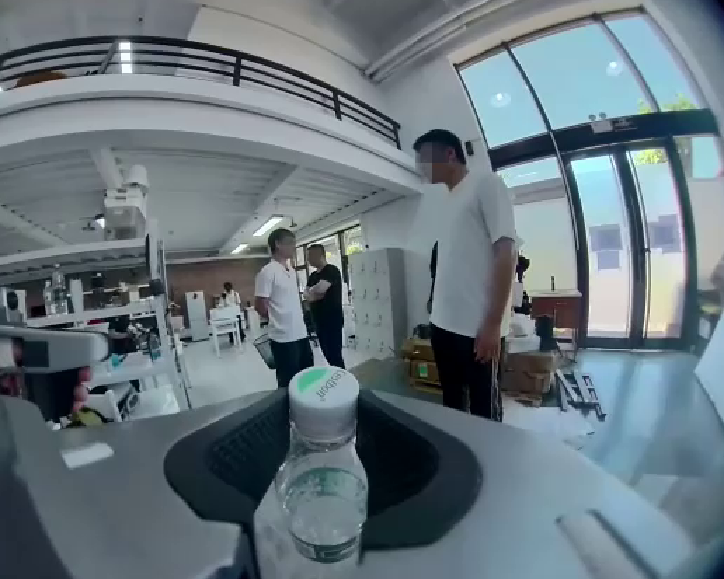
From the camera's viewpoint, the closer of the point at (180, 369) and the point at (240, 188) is the point at (180, 369).
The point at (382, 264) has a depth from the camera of 3.17 m.
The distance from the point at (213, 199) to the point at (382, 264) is 2.71 m.
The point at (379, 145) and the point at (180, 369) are 3.13 m apart.
